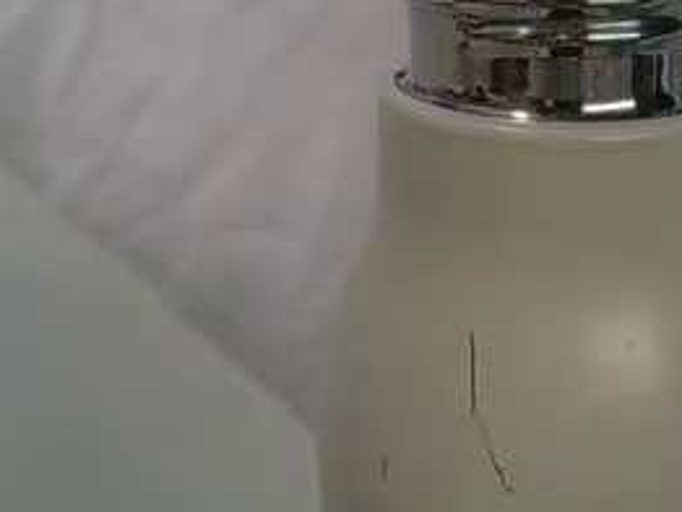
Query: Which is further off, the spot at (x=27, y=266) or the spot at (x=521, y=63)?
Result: spot at (x=27, y=266)
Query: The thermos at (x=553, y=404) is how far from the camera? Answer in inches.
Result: 4.8
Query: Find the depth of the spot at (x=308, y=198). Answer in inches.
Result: 23.5
